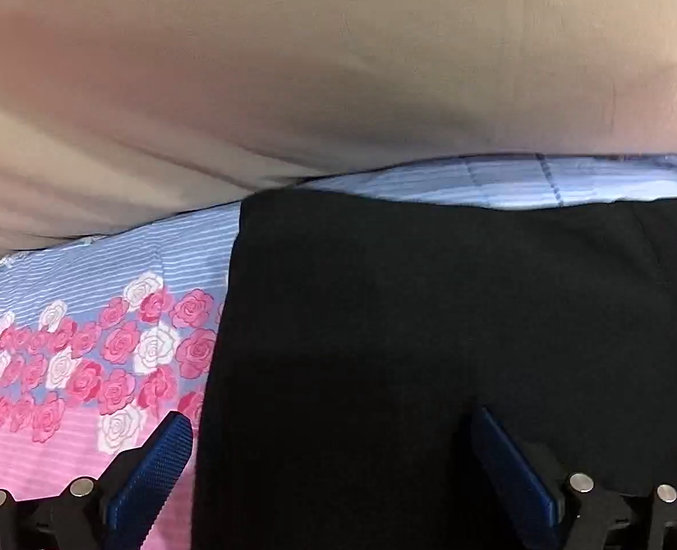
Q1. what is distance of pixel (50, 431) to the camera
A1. around 15.7 cm

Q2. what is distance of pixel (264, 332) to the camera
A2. around 13.4 cm

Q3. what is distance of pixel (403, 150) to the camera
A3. around 24.4 cm

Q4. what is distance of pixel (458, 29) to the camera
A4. around 14.0 cm

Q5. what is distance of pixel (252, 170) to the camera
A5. around 25.9 cm

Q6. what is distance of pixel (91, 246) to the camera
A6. around 30.2 cm

